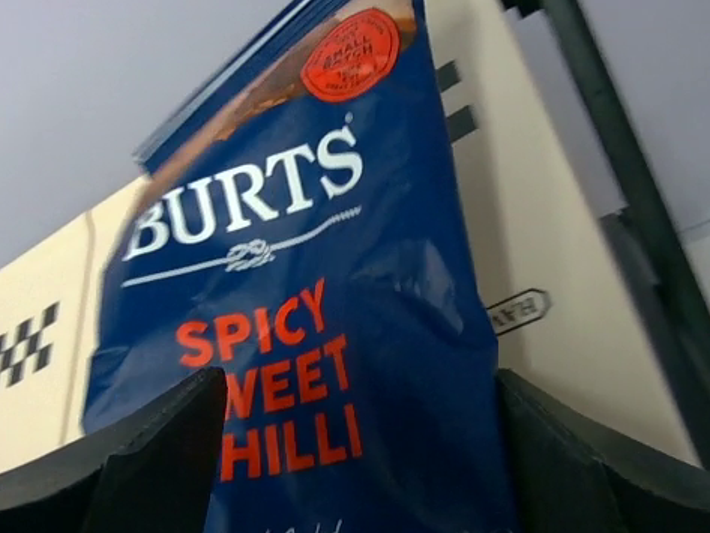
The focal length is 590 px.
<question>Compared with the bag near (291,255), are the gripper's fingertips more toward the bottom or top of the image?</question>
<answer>bottom</answer>
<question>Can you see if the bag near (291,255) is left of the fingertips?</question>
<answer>yes</answer>
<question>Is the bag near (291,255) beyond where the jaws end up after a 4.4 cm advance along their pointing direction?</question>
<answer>no</answer>
